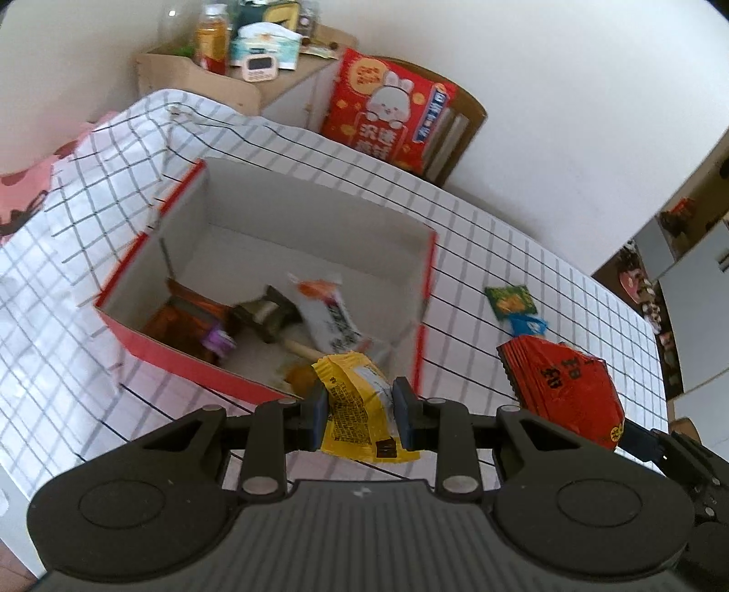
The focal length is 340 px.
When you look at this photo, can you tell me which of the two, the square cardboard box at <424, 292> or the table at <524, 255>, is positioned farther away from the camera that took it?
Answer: the table
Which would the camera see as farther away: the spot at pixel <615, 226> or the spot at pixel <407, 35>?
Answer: the spot at pixel <615, 226>
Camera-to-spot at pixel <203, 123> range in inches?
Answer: 19.7 inches
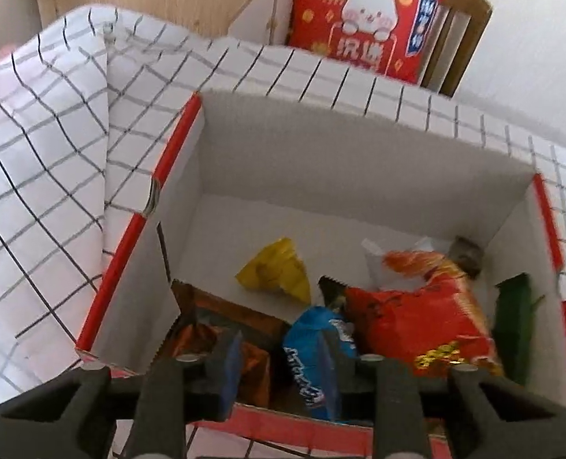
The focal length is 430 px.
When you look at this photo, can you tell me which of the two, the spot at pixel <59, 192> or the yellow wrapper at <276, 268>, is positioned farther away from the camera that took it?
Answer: the spot at pixel <59, 192>
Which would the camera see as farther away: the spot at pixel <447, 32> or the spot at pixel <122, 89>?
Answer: the spot at pixel <447, 32>
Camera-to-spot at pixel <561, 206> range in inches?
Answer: 17.1 inches
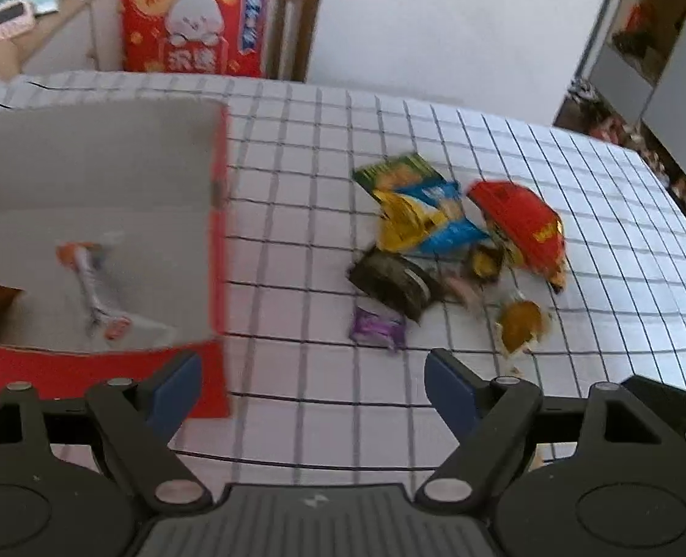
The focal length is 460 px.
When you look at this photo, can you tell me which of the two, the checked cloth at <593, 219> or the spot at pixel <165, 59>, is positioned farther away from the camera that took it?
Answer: the spot at pixel <165, 59>
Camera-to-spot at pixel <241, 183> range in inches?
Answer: 16.5 inches
